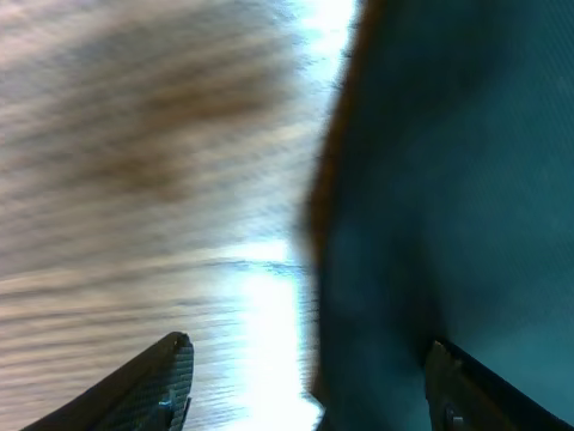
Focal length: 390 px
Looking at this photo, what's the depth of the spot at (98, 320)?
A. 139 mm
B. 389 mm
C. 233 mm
A.
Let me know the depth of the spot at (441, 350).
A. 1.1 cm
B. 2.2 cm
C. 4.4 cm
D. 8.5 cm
D.
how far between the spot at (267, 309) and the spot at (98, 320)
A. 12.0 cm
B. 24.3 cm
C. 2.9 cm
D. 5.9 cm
D.
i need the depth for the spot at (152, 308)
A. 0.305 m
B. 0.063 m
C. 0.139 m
C.
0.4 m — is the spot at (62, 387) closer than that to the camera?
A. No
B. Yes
B.
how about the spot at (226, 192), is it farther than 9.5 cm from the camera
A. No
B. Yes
B.
